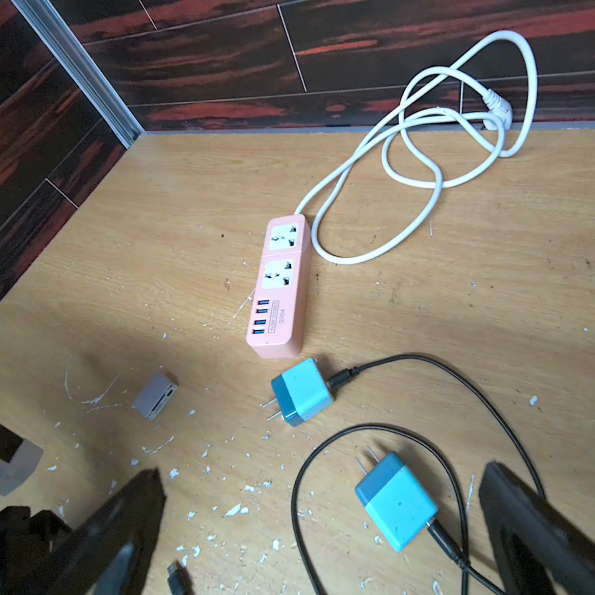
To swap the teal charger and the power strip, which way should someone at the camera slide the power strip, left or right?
right
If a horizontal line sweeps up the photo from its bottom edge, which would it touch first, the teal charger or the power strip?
the teal charger
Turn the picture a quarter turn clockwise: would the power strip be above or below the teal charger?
above
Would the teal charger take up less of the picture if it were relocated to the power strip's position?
yes
